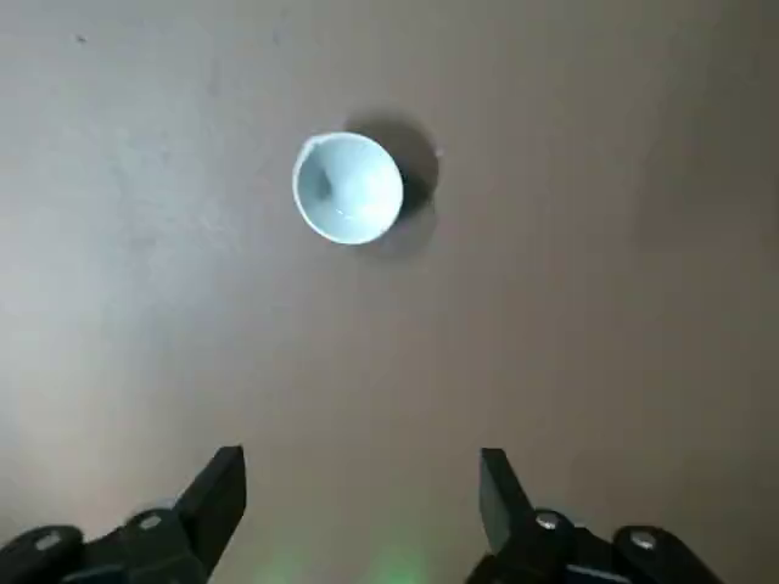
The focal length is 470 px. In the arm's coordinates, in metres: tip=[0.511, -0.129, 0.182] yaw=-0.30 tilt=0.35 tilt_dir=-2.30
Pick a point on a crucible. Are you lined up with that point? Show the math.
Crucible: at (349, 185)
Spot straight below the gripper: (418, 265)
Offset right in the image ~ -0.043 m
Offset up in the image ~ 0.054 m
Image right, in the arm's axes = (cos(yaw), sin(yaw)) = (cos(-0.30), sin(-0.30)) = (0.955, -0.296)
Image up, in the arm's axes = (-sin(yaw), cos(yaw)) = (0.296, 0.955)
Move = offset right * image right + offset up * image up = -0.043 * (0.955, -0.296) + 0.054 * (0.296, 0.955) = (-0.025, 0.064) m
Goal = tip + move = (0.511, -0.129) + (-0.025, 0.064) = (0.486, -0.065) m
Distance to move = sqrt((-0.025)**2 + 0.064**2) = 0.069 m
Lined up (within 0.02 m)? 0.069 >= 0.02, so no
